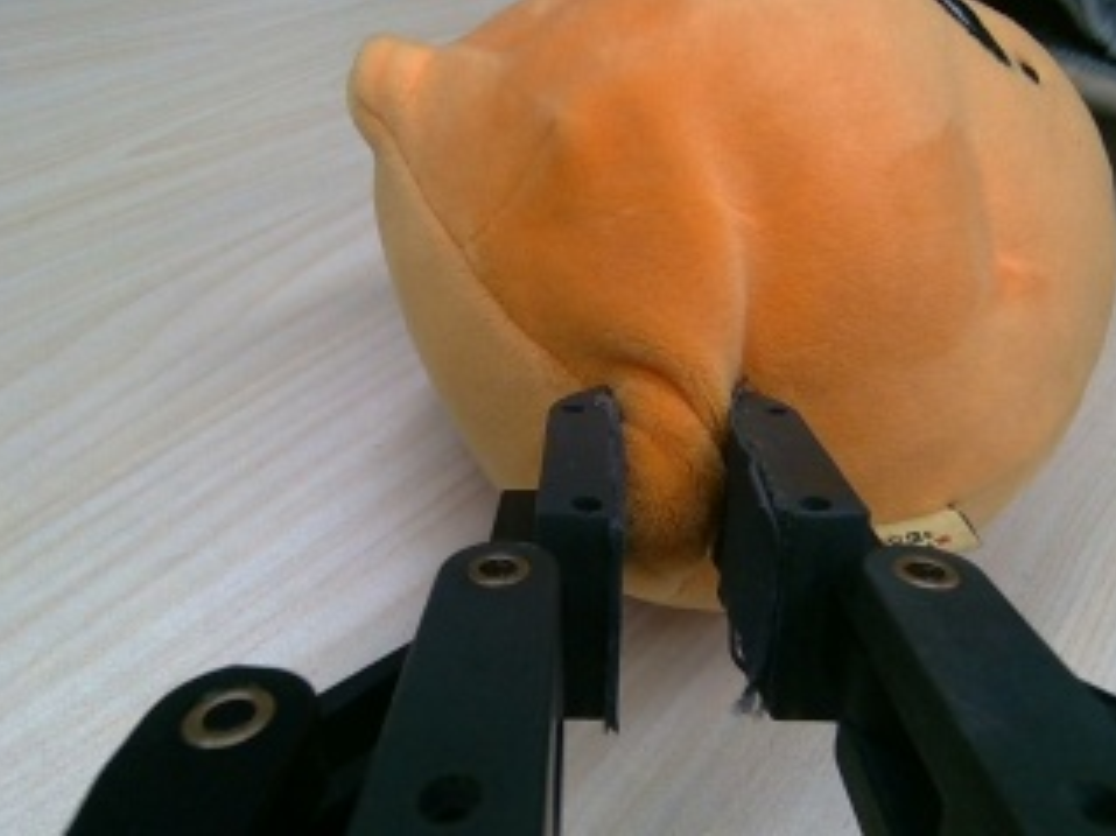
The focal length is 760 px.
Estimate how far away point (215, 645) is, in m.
0.14
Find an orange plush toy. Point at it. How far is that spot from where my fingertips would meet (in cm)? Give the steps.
Where the fingertips would meet: pixel (666, 467), depth ≈ 11.4 cm
Orange plush toy: pixel (722, 194), depth ≈ 9.3 cm
Forward = object depth − fingertip depth = 9.3 − 11.4 = -2.1 cm
Right of the fingertips ≈ 0.5 cm
Down from the fingertips ≈ -3.5 cm
Straight-line distance = √(forward² + right² + down²) = √((-2.1)² + 0.5² + (-3.5)²) = 4.1 cm
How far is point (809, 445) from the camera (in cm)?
8.7
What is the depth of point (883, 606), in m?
0.07
